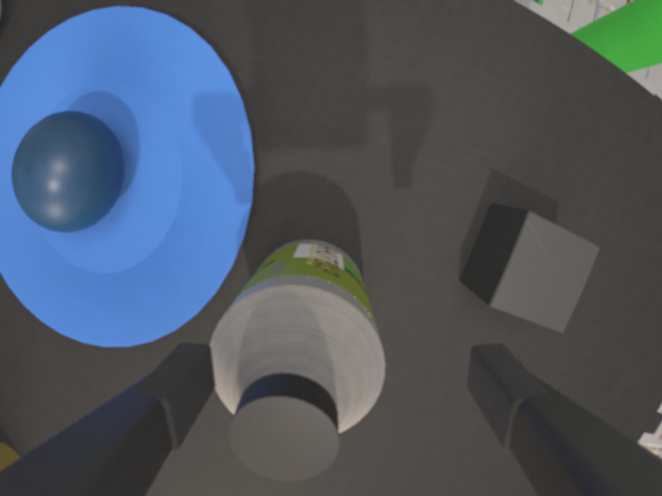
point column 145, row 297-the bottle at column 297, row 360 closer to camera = bottle at column 297, row 360
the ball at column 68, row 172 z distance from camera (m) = 0.158
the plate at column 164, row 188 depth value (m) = 0.219
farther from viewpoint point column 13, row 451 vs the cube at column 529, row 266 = point column 13, row 451
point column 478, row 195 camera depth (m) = 0.224
